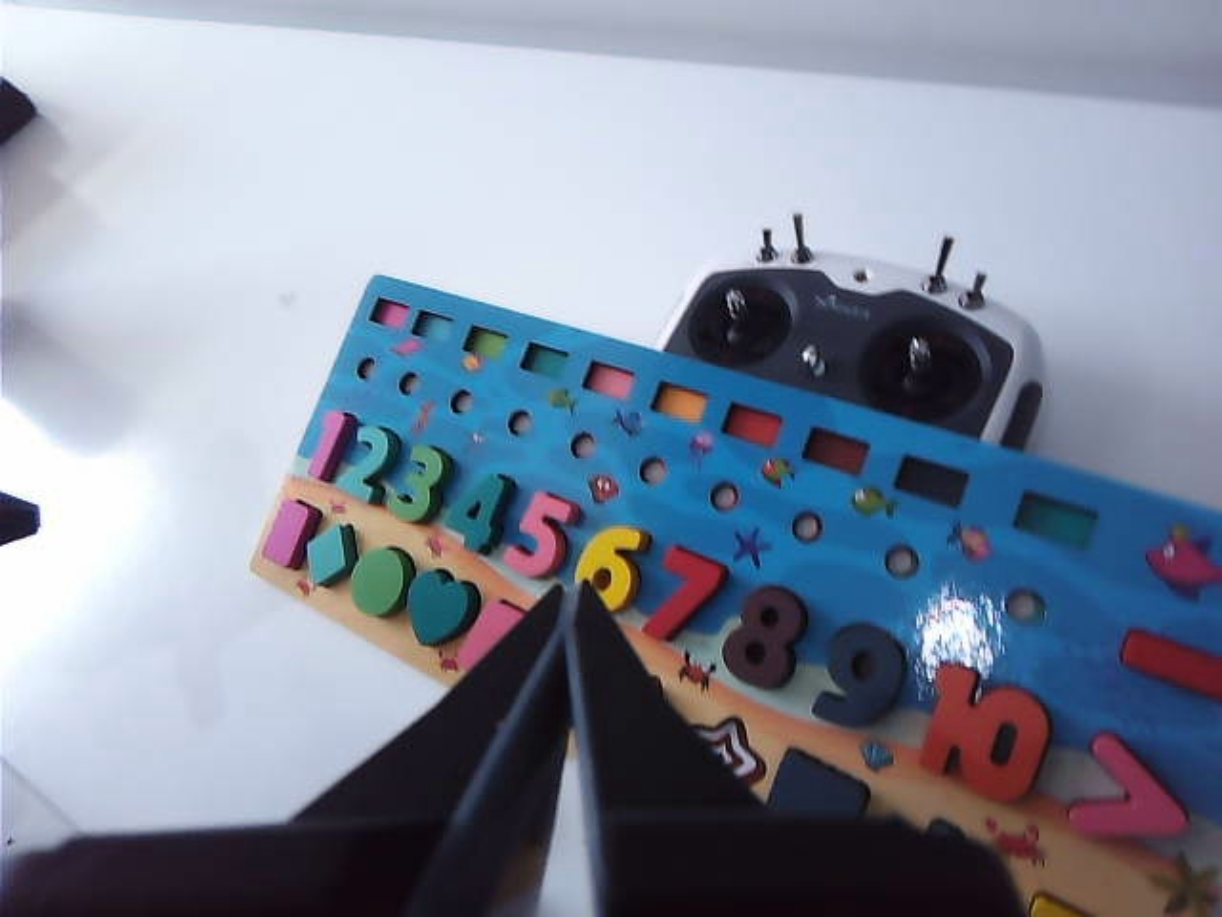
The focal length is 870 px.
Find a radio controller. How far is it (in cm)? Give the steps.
Pixel: (852, 346)
Edges: (719, 269), (1041, 360)
Size in pixels = sqrt((1041 - 719)^2 + (360 - 269)^2) = 335 px
True size ≈ 15.4 cm
Distance = focal length * true size / size in pixels = 870 * 15.4 / 335 = 40.0 cm
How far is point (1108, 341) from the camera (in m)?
0.425
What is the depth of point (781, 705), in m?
0.341
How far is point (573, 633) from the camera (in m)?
0.117
